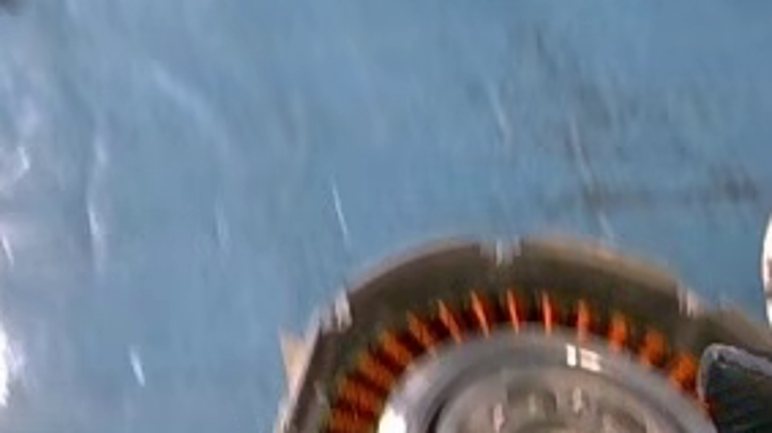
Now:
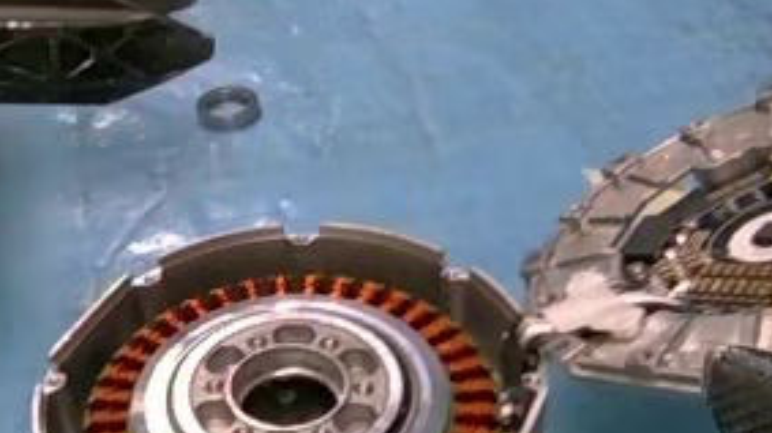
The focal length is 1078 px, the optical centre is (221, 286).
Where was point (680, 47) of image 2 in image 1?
[459, 127]
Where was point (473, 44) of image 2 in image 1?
[194, 76]
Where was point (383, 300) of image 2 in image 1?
out of view
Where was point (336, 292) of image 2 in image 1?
out of view
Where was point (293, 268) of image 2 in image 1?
out of view
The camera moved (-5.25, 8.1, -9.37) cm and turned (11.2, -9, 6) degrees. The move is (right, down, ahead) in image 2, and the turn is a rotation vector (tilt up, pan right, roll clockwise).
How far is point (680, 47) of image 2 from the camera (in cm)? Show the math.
Same point in image 1: (459, 127)
Lens distortion: small
Corrected for the turn = (459, 127) rotated by (-11.2, 9, -6) degrees = (633, 303)
Disparity in y = 303 - 47 = 256 px
Pixels from centre = 303 - 286 = 17 px
Depth = (focal length * move down - pixels from centre * move ahead) / disparity = (1078 * 8.1 - 17 * (-9.37)) / 256 = (8731.8 - (-159.29)) / 256 = 8891.09 / 256 = 34.7 cm
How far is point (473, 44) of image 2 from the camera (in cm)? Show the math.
Same point in image 1: (194, 76)
Lens distortion: small
Corrected for the turn = (194, 76) rotated by (-11.2, 9, -6) degrees = (353, 284)
Disparity in y = 284 - 44 = 240 px
Pixels from centre = 284 - 286 = -2 px
Depth = (focal length * move down - pixels from centre * move ahead) / disparity = (1078 * 8.1 - (-2) * (-9.37)) / 240 = (8731.8 - 18.74) / 240 = 8713.06 / 240 = 36.3 cm
